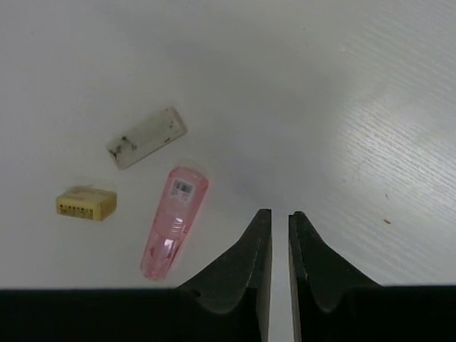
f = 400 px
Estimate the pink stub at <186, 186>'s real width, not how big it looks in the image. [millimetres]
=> Around 25 millimetres
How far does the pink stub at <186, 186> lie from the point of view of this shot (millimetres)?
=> Around 271 millimetres
